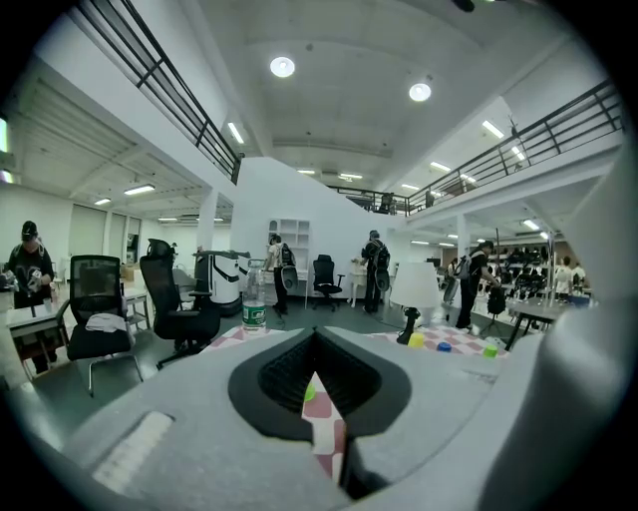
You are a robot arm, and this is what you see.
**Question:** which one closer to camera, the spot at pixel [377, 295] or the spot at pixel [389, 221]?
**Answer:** The spot at pixel [377, 295].

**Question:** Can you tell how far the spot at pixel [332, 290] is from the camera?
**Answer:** 3.04 meters.

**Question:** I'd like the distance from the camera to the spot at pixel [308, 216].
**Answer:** 3.54 meters.

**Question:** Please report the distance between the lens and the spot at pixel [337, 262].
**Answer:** 3.59 meters.

